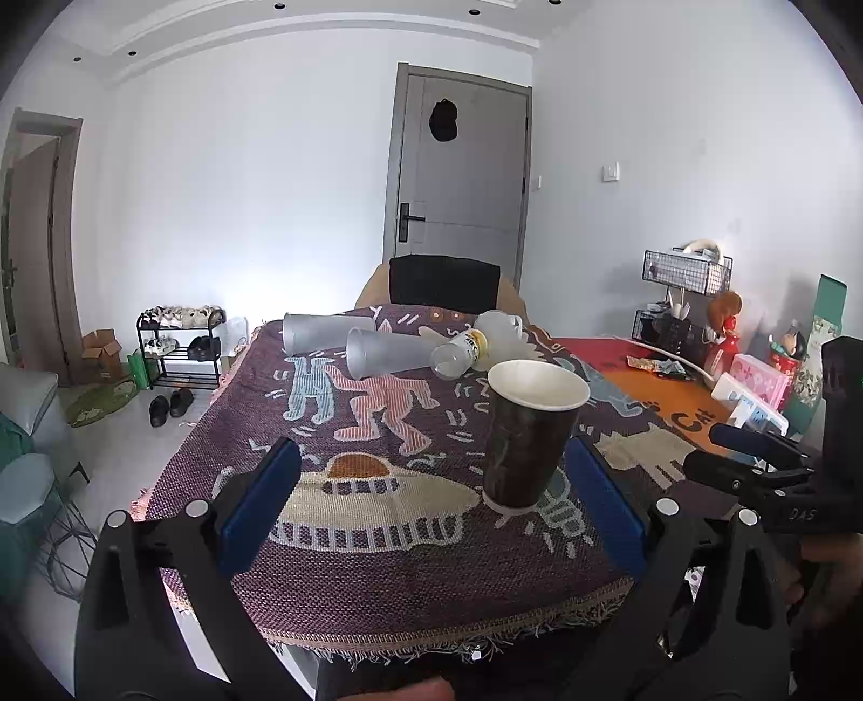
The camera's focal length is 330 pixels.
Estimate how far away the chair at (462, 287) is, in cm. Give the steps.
True span ≈ 41.7 cm
Opposite edges: (369, 279), (516, 292)
Span in pixels = √((516 - 369)² + (292 - 279)²) = 148 px
Distance from the camera = focal length × true span / span in pixels = 330 × 41.7 / 148 = 93.0 cm
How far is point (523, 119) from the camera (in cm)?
173.6
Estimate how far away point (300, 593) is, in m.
0.183
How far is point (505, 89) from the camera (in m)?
1.639
